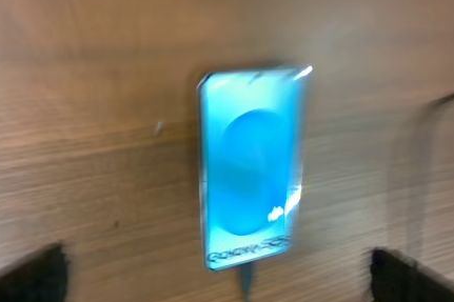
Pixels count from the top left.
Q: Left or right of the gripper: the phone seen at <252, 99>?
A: right
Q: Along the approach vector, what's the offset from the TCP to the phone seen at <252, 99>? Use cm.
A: 13.7
